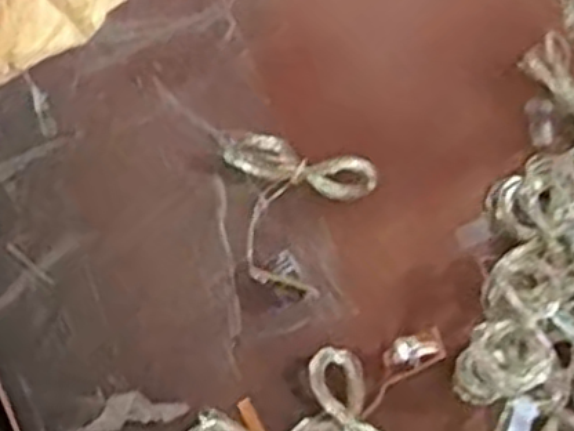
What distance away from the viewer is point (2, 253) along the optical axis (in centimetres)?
28.8

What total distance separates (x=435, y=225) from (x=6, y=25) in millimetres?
165

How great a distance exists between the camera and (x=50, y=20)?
30.0 cm

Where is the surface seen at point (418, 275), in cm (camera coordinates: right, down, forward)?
(4.4, 2.0, 31.2)

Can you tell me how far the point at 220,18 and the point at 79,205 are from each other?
0.083m

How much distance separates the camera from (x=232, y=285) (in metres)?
0.301

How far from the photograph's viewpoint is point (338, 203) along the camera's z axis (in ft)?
1.018

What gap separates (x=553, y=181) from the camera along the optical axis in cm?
31.8

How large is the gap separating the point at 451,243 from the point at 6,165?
0.509 ft

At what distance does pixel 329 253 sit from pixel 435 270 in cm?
3.7

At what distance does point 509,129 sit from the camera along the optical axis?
1.056 feet

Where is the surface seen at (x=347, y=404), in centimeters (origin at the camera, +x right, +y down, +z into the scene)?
(1.9, 6.1, 29.9)

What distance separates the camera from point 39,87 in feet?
0.969

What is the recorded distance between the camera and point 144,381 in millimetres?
293

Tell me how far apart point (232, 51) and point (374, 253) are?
86 millimetres

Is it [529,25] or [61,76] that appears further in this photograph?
[529,25]

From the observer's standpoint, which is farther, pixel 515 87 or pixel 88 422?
pixel 515 87

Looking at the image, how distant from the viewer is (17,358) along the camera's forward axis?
285 mm

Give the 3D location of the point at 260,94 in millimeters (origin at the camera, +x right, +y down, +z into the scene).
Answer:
(-10, -43, 312)

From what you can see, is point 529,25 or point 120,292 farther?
point 529,25

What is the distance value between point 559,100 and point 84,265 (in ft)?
0.579
